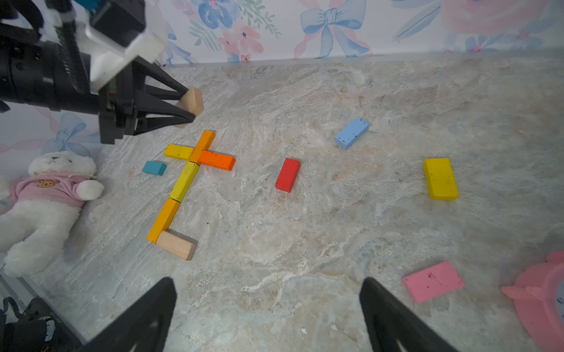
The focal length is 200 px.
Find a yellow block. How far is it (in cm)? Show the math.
Pixel: (441, 184)
Edges: (436, 158), (445, 200)
Size in the image = sqrt((445 - 436)^2 + (200 - 158)^2) = 43 px
Actual size ≈ 6.3 cm
Distance = focal length * actual size / size in the image = 200 * 6.3 / 43 = 29.3 cm
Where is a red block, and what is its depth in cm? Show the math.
Pixel: (290, 167)
Edges: (282, 190), (293, 159)
Size in the image = sqrt((293 - 282)^2 + (190 - 159)^2) = 33 px
Actual size ≈ 6.3 cm
Distance = focal length * actual size / size in the image = 200 * 6.3 / 33 = 38.2 cm
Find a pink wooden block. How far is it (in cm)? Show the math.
Pixel: (437, 280)
Edges: (409, 291), (457, 273)
Size in the image = sqrt((457 - 409)^2 + (291 - 273)^2) = 51 px
Actual size ≈ 6.4 cm
Distance = focal length * actual size / size in the image = 200 * 6.4 / 51 = 25.1 cm
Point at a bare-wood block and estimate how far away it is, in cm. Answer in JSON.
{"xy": [181, 247], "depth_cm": 38.4}
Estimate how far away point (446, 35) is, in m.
0.40
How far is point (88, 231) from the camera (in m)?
0.50
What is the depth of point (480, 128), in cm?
33.3
